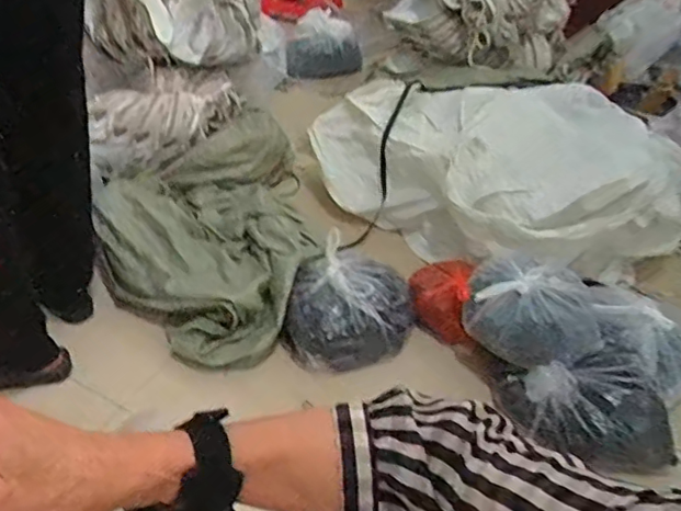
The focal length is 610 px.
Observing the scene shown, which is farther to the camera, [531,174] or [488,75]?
[488,75]

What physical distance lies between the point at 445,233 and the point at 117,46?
948 mm

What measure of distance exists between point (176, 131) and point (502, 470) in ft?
4.273

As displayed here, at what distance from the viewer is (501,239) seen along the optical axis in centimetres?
125.2

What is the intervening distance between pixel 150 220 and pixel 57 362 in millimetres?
345

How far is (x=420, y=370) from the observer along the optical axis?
1177mm

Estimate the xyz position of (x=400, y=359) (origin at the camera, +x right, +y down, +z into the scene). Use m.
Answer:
(0.114, 0.197, 1.167)

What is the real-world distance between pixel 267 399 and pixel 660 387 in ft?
2.302

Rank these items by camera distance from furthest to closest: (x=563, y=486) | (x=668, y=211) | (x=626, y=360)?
(x=668, y=211)
(x=626, y=360)
(x=563, y=486)

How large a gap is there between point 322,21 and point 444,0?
0.578m

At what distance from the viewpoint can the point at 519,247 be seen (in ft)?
4.106

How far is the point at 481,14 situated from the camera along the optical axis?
156.8 centimetres

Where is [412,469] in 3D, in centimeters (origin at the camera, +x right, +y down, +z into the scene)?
(4.3, 12.8, 36.7)

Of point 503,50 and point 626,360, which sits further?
point 503,50

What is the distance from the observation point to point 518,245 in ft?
4.096

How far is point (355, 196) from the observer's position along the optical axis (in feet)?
4.920

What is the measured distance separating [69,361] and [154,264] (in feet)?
0.796

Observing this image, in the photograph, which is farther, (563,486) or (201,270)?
(201,270)

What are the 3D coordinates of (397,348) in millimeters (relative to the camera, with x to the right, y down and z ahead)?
(108, 175, 1165)

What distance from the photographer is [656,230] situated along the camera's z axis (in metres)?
1.268

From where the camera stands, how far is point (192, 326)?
1.186 m

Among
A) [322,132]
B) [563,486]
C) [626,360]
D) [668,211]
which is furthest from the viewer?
[322,132]

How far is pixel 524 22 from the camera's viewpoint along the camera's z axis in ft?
5.135
